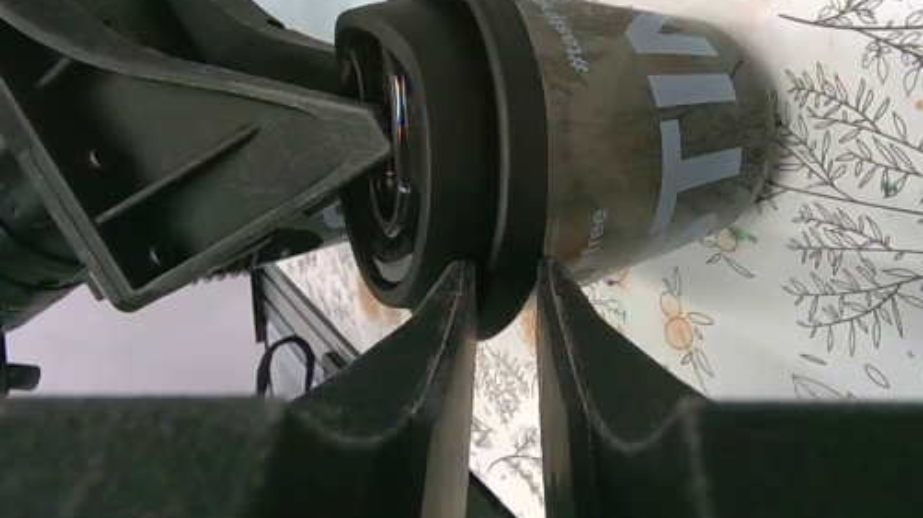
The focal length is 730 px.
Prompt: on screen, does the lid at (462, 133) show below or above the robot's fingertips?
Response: above

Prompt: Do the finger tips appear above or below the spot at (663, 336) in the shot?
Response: above

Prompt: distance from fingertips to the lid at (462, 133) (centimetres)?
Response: 3.2 centimeters

